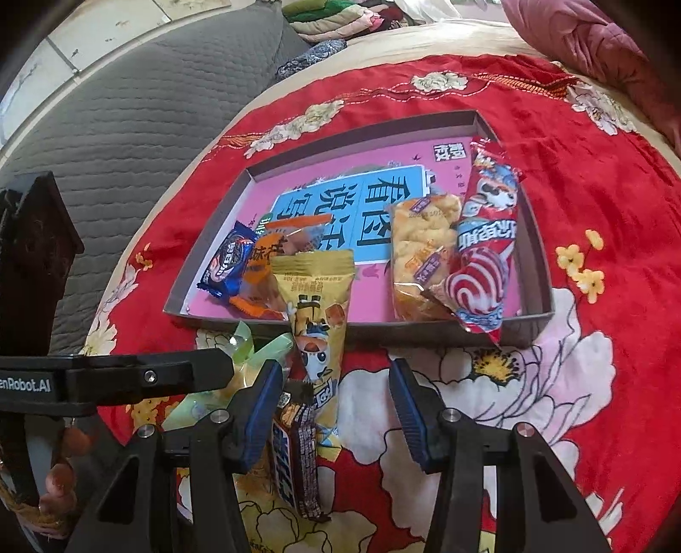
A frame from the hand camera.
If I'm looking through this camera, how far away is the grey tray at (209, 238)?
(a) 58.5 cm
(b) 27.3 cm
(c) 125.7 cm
(b) 27.3 cm
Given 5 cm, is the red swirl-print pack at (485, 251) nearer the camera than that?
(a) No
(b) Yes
(a) No
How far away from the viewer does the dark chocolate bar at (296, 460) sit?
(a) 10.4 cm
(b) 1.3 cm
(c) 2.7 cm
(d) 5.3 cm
(a) 10.4 cm
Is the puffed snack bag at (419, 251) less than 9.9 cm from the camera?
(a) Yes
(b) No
(b) No
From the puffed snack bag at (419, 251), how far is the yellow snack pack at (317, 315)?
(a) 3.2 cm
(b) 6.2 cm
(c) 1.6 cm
(b) 6.2 cm
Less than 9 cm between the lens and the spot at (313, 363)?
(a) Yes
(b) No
(b) No
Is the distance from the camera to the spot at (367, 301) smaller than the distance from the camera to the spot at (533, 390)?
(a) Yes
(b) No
(b) No
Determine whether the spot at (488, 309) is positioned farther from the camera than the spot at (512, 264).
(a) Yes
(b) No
(b) No
